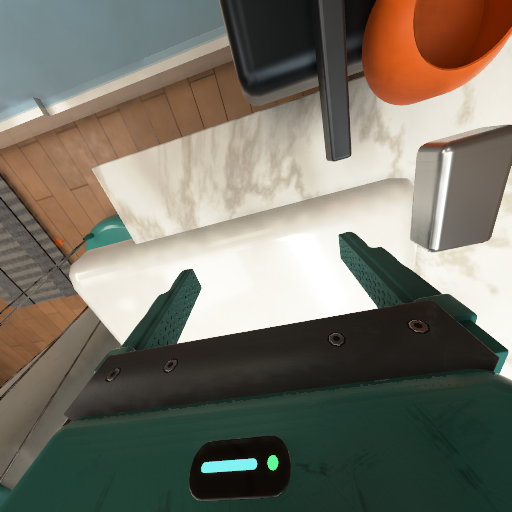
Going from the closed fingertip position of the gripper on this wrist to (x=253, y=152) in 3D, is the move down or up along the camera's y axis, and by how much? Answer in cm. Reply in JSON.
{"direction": "up", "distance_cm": 10.1}

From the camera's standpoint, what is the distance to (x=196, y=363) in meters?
0.060

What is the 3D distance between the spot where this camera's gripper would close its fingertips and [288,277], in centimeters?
7.7

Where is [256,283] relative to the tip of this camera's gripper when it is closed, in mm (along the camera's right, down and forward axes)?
(-6, 26, 73)

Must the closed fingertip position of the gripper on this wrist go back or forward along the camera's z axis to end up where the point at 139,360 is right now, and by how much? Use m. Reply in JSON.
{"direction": "back", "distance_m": 0.085}

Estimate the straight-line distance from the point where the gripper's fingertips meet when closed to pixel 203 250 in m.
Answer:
0.087

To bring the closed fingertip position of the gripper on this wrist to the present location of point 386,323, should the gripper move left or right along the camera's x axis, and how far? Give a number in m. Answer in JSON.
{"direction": "right", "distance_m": 0.029}

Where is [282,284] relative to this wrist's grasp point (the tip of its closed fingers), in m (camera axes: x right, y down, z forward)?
(0.023, 0.027, 0.073)

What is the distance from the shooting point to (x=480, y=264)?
0.751 feet

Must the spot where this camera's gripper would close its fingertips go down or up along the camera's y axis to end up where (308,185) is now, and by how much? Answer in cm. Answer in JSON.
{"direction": "up", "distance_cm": 7.4}

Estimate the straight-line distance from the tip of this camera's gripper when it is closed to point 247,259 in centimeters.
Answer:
6.1

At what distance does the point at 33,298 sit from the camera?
146.0 centimetres

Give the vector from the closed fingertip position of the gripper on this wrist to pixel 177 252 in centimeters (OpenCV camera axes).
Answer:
(-9.1, -0.9, 6.2)

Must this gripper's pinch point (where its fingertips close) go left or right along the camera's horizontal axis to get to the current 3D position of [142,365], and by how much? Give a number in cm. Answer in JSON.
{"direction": "left", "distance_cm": 4.4}

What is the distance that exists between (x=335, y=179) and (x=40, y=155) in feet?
5.041

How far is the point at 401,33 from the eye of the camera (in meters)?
0.087

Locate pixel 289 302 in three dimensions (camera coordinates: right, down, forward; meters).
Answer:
(0.040, 0.055, 0.237)

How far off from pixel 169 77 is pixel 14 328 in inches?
89.41

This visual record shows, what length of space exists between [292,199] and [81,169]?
4.462ft

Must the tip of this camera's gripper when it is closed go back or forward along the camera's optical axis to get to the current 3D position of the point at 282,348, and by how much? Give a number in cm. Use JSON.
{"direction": "back", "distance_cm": 9.6}
